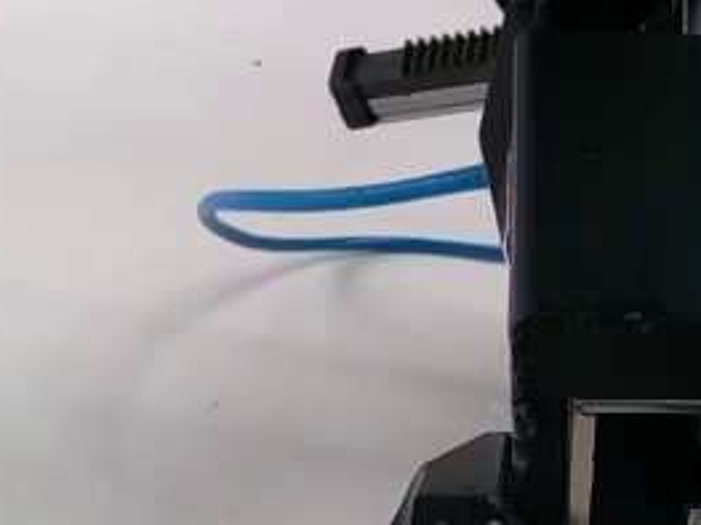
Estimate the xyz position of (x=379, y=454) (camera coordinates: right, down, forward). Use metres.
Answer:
(0.008, 0.053, 0.285)

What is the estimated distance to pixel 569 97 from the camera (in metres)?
0.100

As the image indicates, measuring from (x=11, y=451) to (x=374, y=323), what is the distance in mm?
115

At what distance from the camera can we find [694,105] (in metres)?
0.097

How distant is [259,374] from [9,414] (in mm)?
67

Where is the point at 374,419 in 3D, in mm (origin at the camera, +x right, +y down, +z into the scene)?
(7, 45, 297)

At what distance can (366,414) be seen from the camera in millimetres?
298

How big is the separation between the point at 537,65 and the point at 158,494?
187 millimetres

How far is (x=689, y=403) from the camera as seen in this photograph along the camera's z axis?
7.3 centimetres

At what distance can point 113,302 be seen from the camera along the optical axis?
12.74 inches

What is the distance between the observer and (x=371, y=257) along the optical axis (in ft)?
1.193

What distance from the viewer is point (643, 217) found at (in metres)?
0.081

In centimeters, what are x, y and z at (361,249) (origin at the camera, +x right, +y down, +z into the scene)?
(0.5, -0.4, 36.5)

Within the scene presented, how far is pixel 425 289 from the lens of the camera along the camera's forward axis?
1.159 feet

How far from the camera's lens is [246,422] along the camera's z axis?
29.0 centimetres
